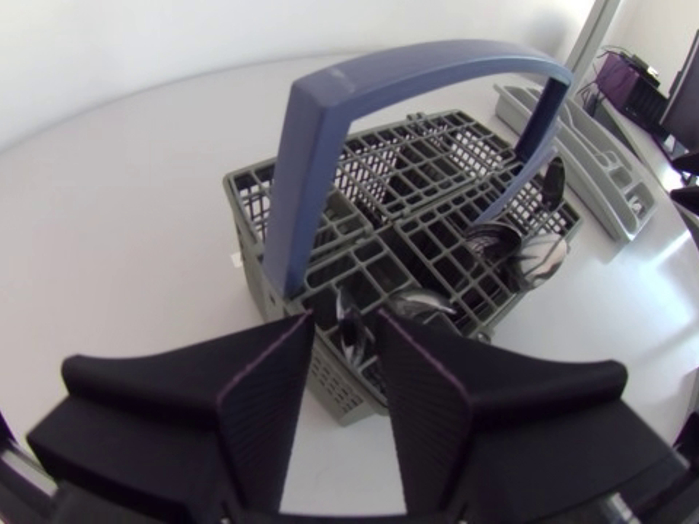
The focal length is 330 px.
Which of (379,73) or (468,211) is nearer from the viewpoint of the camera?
(379,73)

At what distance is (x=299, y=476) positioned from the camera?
194 mm

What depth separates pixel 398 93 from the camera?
0.274 feet

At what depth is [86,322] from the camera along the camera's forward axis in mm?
216

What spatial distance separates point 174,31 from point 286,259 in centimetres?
50.0

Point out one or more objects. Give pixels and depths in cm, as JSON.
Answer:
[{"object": "basket", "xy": [431, 219], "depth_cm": 18.3}]

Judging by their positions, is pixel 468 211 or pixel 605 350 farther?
pixel 605 350

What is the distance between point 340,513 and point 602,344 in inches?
12.83

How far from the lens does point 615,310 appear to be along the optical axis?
1.058 feet

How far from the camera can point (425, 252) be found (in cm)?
17.5

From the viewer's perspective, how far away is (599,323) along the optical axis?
30.7 centimetres

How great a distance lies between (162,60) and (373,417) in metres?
0.57

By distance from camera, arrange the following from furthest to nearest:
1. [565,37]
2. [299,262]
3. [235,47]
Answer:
[565,37] > [235,47] > [299,262]

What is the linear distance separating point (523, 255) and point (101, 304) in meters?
0.32

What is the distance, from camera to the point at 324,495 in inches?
7.45

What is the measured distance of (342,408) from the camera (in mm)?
184

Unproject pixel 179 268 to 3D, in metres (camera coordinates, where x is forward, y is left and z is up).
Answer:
(0.263, 0.149, -0.008)

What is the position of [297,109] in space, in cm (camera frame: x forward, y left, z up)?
(8.1, 1.4, 4.0)
